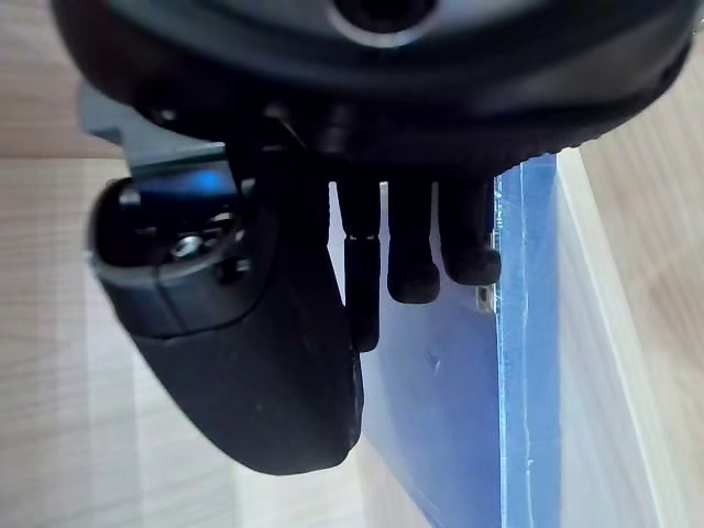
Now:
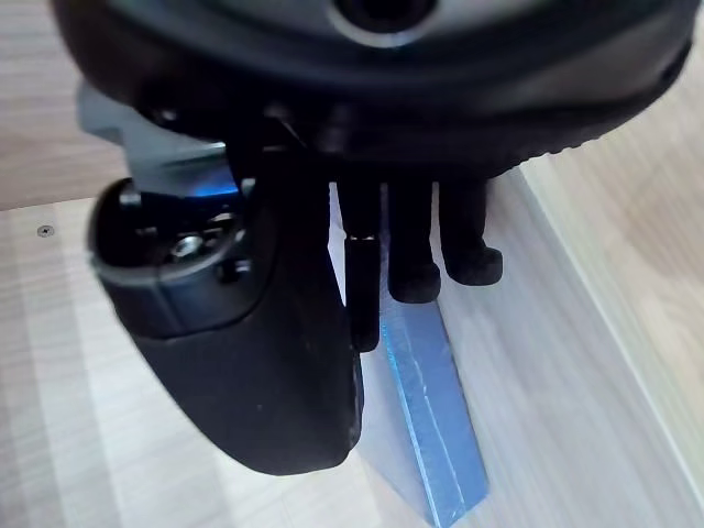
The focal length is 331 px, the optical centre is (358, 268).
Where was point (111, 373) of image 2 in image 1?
hidden
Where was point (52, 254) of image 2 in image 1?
hidden
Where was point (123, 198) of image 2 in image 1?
on the gripper
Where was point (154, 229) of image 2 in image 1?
on the gripper
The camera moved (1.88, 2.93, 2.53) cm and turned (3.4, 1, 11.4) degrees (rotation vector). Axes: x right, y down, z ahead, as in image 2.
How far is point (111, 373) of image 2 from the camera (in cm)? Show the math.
Same point in image 1: hidden, so can't triangulate
Estimated depth ≈ 34.7 cm
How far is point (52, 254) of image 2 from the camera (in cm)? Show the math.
Same point in image 1: hidden, so can't triangulate
Estimated depth ≈ 36.6 cm
